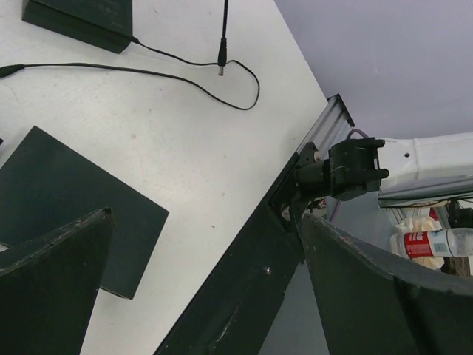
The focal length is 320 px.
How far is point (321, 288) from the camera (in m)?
0.120
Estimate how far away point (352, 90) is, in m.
0.733
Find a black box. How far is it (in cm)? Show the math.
Position in the image: (93, 21)
Endpoints: (41, 26), (131, 26)
Span in pixels = 131 − 41 = 90 px
True span ≈ 9.2 cm
Depth = focal length × true span ÷ span in pixels = 320 × 9.2 ÷ 90 = 32.7 cm
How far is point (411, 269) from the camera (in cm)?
8.1
